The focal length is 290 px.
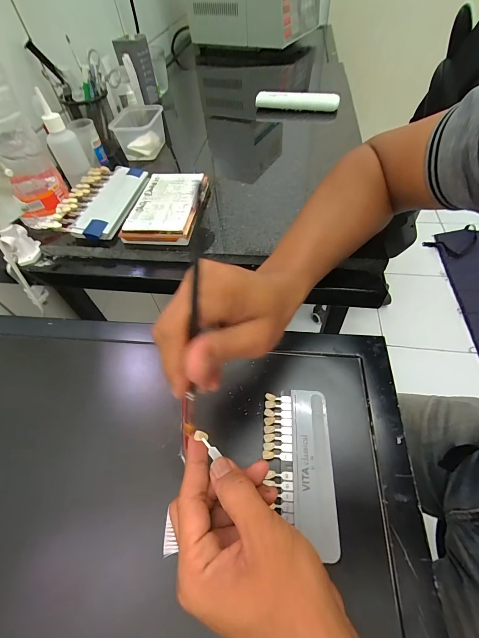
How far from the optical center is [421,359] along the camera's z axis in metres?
1.145

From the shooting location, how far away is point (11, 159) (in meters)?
0.425

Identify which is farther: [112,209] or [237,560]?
[112,209]

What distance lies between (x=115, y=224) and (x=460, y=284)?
1500 mm

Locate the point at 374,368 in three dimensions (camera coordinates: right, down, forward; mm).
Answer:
(159, 58, 336)

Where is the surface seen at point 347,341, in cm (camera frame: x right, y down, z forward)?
(13.8, 2.8, 36.5)

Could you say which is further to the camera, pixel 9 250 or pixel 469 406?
pixel 469 406

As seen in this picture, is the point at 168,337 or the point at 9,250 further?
the point at 9,250

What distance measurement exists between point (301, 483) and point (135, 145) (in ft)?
1.967

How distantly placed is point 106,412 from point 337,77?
1099 millimetres

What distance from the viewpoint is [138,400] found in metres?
0.576

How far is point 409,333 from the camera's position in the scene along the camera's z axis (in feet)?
3.886

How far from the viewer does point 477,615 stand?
0.316m

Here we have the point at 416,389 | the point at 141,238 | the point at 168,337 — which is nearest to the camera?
the point at 168,337

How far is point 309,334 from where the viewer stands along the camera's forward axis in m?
0.372

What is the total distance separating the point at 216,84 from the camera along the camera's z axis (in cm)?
114.8

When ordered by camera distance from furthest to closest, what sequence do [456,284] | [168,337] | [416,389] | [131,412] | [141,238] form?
1. [456,284]
2. [416,389]
3. [131,412]
4. [141,238]
5. [168,337]

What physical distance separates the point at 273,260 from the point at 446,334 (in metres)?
1.214

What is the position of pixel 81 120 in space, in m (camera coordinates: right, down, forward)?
(-0.293, -0.369, 0.529)

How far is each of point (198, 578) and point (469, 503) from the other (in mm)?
387

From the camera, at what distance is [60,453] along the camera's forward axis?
0.495 meters

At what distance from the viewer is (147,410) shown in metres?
0.585

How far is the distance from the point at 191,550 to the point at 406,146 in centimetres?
43.7
